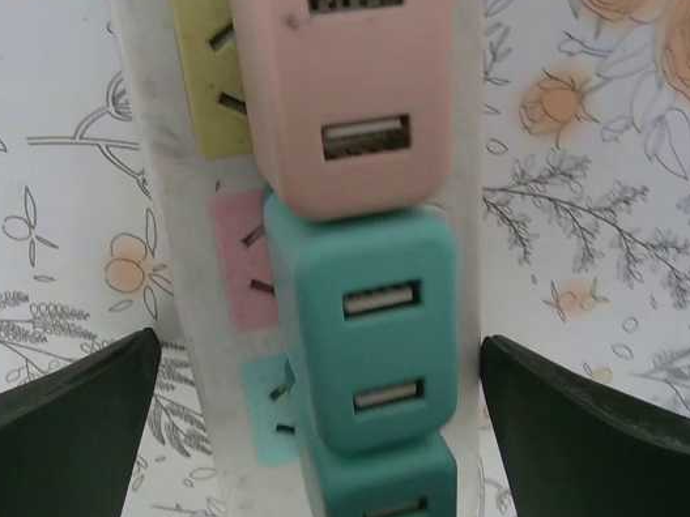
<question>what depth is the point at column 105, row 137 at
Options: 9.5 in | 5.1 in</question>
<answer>5.1 in</answer>
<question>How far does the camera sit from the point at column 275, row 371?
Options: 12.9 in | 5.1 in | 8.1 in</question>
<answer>5.1 in</answer>
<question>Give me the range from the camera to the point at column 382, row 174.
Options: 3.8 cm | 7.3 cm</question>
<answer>7.3 cm</answer>
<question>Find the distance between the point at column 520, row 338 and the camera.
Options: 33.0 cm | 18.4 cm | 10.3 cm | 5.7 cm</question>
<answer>18.4 cm</answer>
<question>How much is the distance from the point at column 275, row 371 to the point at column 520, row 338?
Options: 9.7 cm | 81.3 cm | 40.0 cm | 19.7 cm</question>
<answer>9.7 cm</answer>
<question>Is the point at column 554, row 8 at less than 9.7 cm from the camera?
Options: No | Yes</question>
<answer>No</answer>
